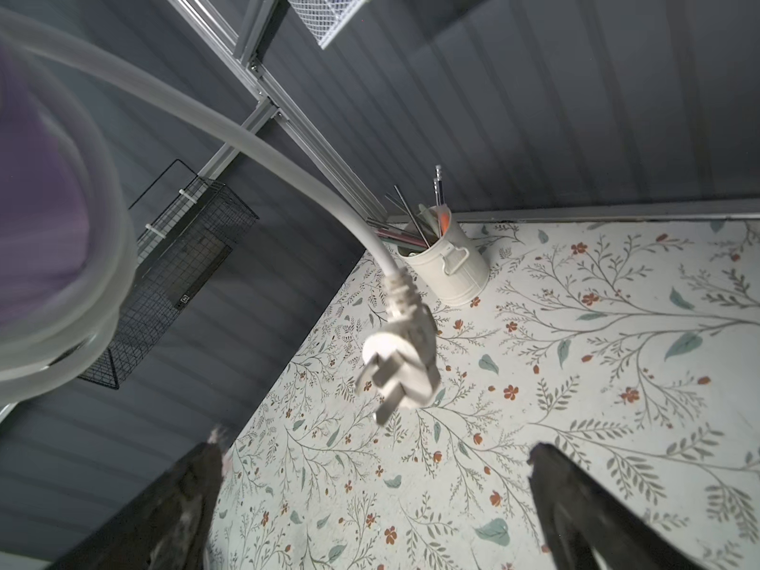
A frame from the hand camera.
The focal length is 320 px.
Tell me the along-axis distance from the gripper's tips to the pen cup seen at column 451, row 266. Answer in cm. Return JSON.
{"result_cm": 33.5}

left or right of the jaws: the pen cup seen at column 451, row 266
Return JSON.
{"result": "right"}

